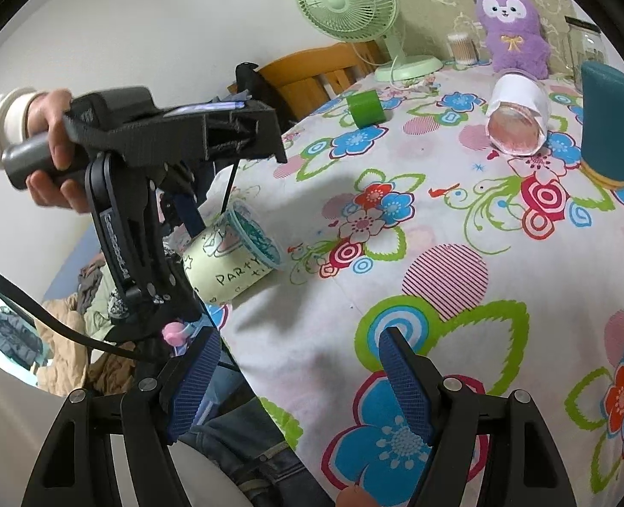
- Tell me which of the spot at (492, 97) and the green tape roll near (365, 108) is more distant from the lens.
- The green tape roll near (365, 108)
- Tell me which of the spot at (413, 189) and the spot at (278, 170) is more distant from the lens.
- The spot at (278, 170)
- Tell me which of the flowered tablecloth near (430, 236) and the spot at (272, 74) is more distant from the lens.
- The spot at (272, 74)
- Tell me which of the cup near (233, 262) and the spot at (270, 428) is more distant from the lens.
- The spot at (270, 428)
- Tell me which of the spot at (462, 326) and the spot at (122, 107) is more distant from the lens.
- The spot at (462, 326)
- How far are the flowered tablecloth near (430, 236) and the spot at (122, 107) from each other?
- 8.5 in
